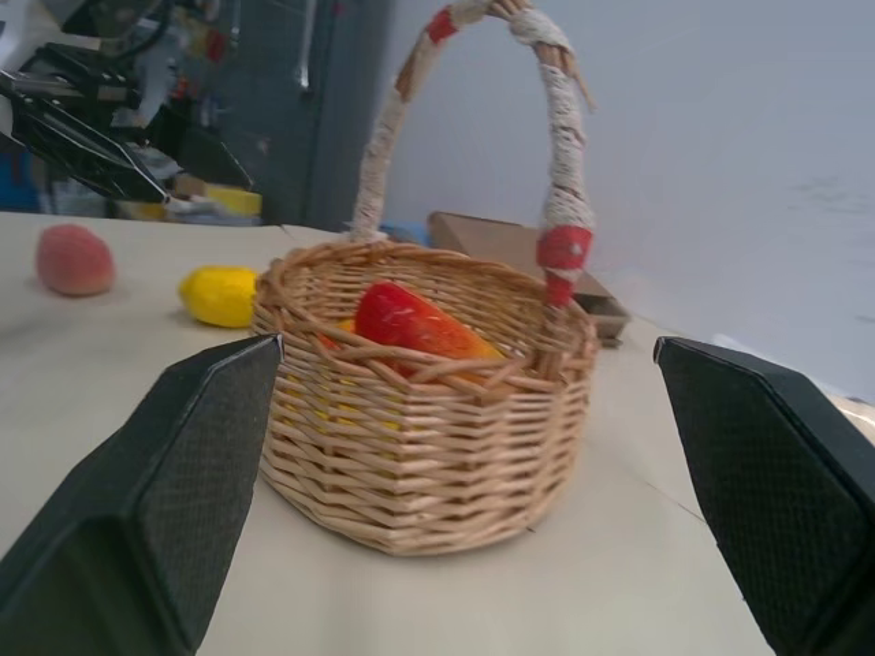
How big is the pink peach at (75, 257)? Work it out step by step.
True size ≈ 6.3 cm
Edges: (75, 223), (75, 297)
Size in pixels = 297 - 223 = 74 px
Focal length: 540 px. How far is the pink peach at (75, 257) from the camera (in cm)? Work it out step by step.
Distance = focal length · true size / size in pixels = 540 · 6.3 / 74 = 46.0 cm
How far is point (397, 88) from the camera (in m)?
0.34
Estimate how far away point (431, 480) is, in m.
0.24
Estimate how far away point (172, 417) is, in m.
0.06
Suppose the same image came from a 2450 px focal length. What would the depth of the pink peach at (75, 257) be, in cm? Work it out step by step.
Distance = focal length · true size / size in pixels = 2450 · 6.3 / 74 = 208.6 cm
